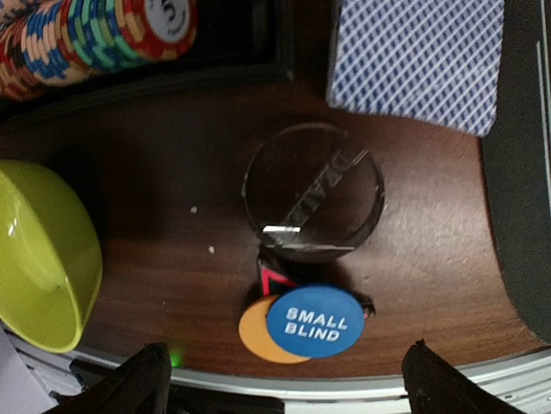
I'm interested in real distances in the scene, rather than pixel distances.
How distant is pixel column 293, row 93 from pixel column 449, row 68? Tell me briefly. Looks like 6.3 cm.
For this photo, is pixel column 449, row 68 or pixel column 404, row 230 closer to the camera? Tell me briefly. pixel column 449, row 68
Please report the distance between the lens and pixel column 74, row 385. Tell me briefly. About 22.1 cm from the camera.
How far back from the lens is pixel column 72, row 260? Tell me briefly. It's about 10.2 cm away.
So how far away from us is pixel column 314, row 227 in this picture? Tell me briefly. 13.4 cm or so.
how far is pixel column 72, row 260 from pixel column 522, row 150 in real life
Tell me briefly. Around 21.9 cm.
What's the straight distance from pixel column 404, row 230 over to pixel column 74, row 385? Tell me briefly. approx 34.9 cm
